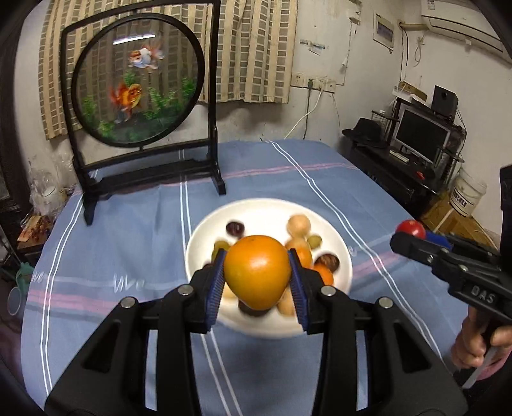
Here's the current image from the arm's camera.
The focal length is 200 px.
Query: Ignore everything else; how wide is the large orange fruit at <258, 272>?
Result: 3.5 cm
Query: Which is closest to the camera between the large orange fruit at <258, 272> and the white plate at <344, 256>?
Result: the large orange fruit
